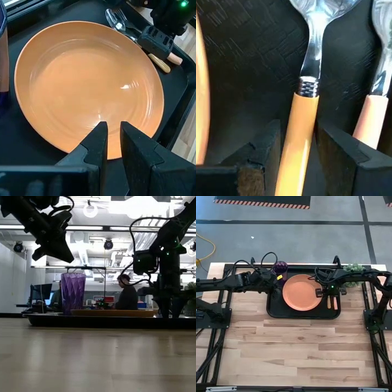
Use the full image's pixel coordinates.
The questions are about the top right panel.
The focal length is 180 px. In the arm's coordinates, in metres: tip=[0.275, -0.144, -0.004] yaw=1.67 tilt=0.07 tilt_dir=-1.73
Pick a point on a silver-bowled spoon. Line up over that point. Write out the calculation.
Silver-bowled spoon: at (303, 114)
Going straight down, the gripper lands at: (300, 126)
Gap right in the picture ≈ 0.001 m
Gap up in the picture ≈ 0.012 m
Picture right, in the arm's axes = (cos(yaw), sin(yaw)) = (cos(1.67), sin(1.67)) = (-0.099, 0.995)
Picture up, in the arm's axes = (-sin(yaw), cos(yaw)) = (-0.995, -0.099)
Move = gap right · picture right + gap up · picture up = 0.001 · (-0.099, 0.995) + 0.012 · (-0.995, -0.099) = (-0.012, 0.000) m
New position = tip + move = (0.275, -0.144) + (-0.012, 0.000) = (0.263, -0.144) m
Length of the move = √((-0.012)² + 0.000²) = 0.012 m
Already lined up (within 0.02 m)? 0.012 < 0.02, so yes
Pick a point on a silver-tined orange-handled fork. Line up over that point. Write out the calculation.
Silver-tined orange-handled fork: at (371, 120)
Going straight down, the gripper lands at: (300, 126)
Gap right in the picture ≈ 0.037 m
Gap up in the picture ≈ 0.009 m
Picture right, in the arm's axes = (cos(yaw), sin(yaw)) = (cos(1.67), sin(1.67)) = (-0.099, 0.995)
Picture up, in the arm's axes = (-sin(yaw), cos(yaw)) = (-0.995, -0.099)
Move = gap right · picture right + gap up · picture up = 0.037 · (-0.099, 0.995) + 0.009 · (-0.995, -0.099) = (-0.013, 0.036) m
New position = tip + move = (0.275, -0.144) + (-0.013, 0.036) = (0.262, -0.108) m
Length of the move = √((-0.013)² + 0.036²) = 0.038 m
Already lined up (within 0.02 m)? 0.038 ≥ 0.02, so no
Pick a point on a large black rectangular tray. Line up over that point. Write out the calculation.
Large black rectangular tray: at (244, 60)
Going straight down, the gripper lands at: (300, 126)
Gap right in the picture ≈ -0.030 m
Gap up in the picture ≈ 0.039 m
Picture right, in the arm's axes = (cos(yaw), sin(yaw)) = (cos(1.67), sin(1.67)) = (-0.099, 0.995)
Picture up, in the arm's axes = (-sin(yaw), cos(yaw)) = (-0.995, -0.099)
Move = gap right · picture right + gap up · picture up = -0.030 · (-0.099, 0.995) + 0.039 · (-0.995, -0.099) = (-0.036, -0.034) m
New position = tip + move = (0.275, -0.144) + (-0.036, -0.034) = (0.239, -0.178) m
Length of the move = √((-0.036)² + (-0.034)²) = 0.050 m
Already lined up (within 0.02 m)? 0.050 ≥ 0.02, so no
